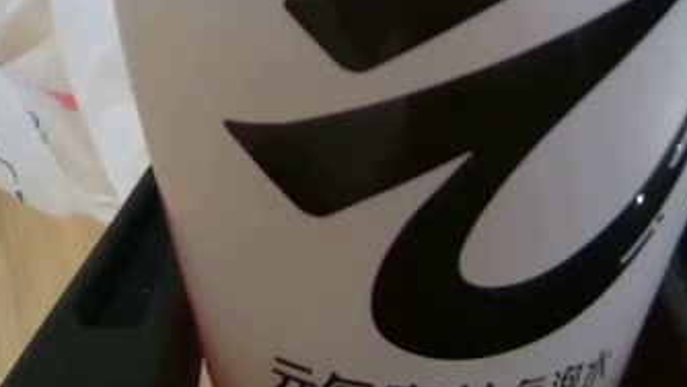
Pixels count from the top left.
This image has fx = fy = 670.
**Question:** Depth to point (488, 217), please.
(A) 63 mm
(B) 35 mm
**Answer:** (A)

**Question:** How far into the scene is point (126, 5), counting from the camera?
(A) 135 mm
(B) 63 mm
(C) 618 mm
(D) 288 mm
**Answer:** (B)

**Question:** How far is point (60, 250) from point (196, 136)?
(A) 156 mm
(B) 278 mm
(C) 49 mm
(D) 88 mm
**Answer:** (B)

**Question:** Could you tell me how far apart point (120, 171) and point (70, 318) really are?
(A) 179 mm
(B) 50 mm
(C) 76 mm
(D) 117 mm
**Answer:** (A)

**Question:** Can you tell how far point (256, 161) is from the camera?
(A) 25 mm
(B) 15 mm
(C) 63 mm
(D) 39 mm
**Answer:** (C)

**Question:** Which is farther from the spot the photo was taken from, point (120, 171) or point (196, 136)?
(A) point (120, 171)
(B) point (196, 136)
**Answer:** (A)

